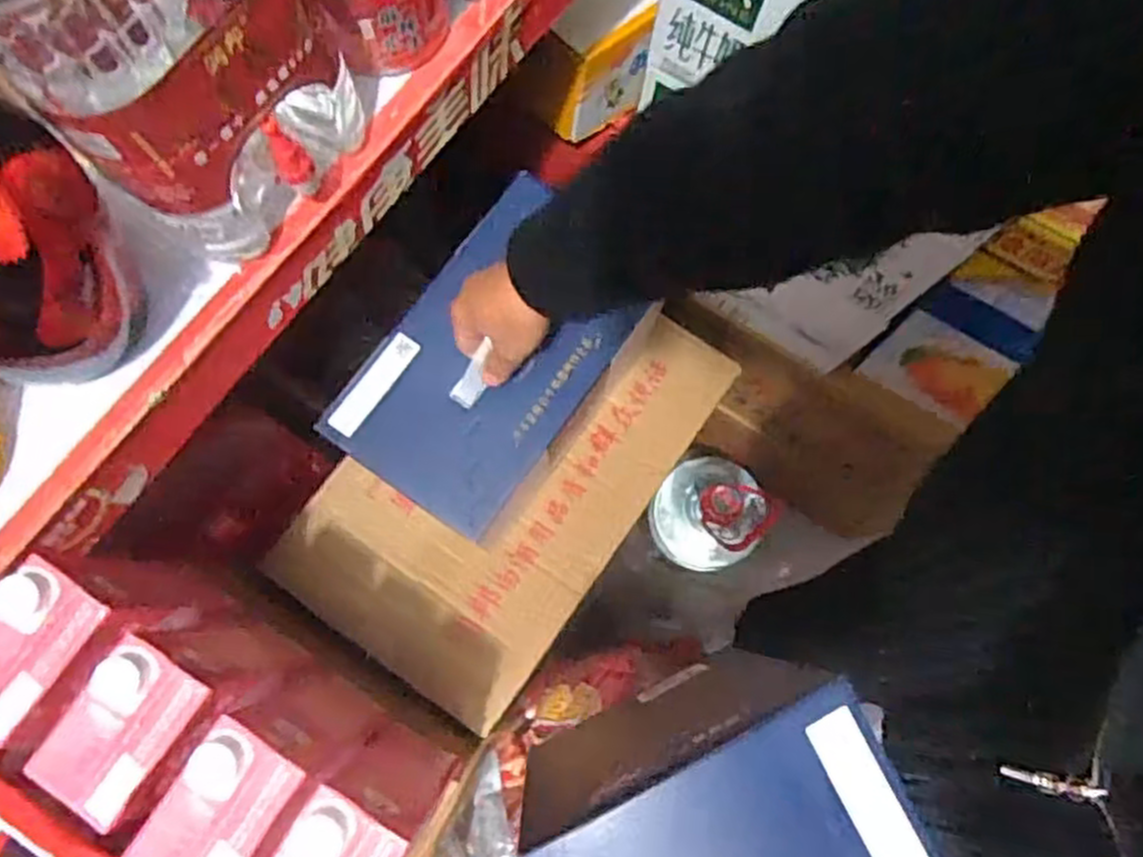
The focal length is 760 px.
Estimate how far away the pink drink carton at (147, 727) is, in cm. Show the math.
Endpoints: (67, 810), (259, 622)
Actual span ≈ 17.9 cm
Span in the image = √((259 − 67)² + (810 − 622)²) = 269 px
Distance from the camera = focal length × actual span ÷ span in the image = 760 × 17.9 ÷ 269 = 50.6 cm
